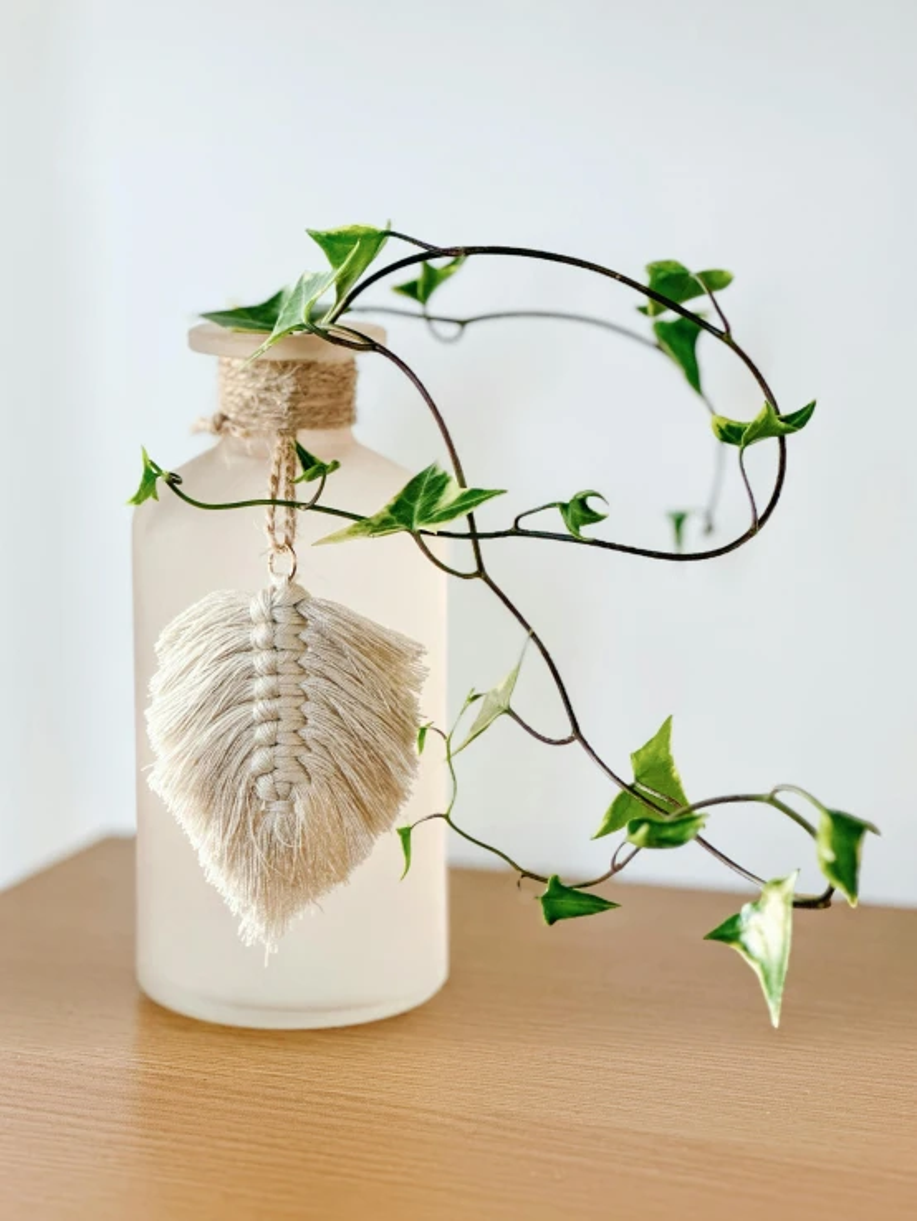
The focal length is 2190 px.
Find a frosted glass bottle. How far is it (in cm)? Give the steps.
Location: (373, 909)
Edges: (254, 338), (298, 1028)
Size in the image = sqrt((298 - 254)^2 + (1028 - 338)^2) = 691 px
Physical size: about 15.6 cm
Distance from the camera = focal length * physical size / size in the image = 2190 * 15.6 / 691 = 49.4 cm
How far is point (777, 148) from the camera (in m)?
0.548
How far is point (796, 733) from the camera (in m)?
0.573
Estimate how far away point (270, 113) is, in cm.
58.0
